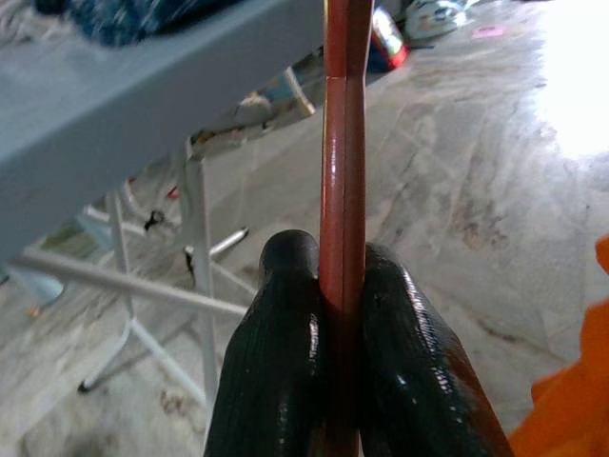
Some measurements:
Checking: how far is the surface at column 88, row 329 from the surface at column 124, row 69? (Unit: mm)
1124

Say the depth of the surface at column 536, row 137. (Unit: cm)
119.5

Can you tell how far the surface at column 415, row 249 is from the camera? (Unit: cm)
100.2

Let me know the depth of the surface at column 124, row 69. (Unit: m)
0.231

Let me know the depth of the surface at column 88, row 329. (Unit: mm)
1135

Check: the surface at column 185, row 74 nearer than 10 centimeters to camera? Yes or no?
no

